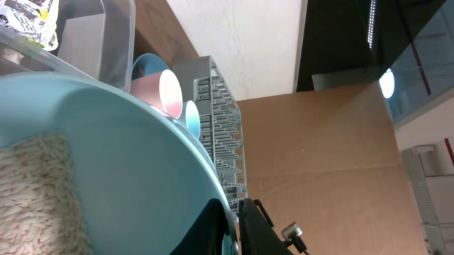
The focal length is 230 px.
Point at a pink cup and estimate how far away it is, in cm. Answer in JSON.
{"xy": [157, 88], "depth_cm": 31.5}
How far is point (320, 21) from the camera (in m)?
0.728
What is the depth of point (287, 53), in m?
0.857
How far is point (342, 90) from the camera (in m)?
1.146
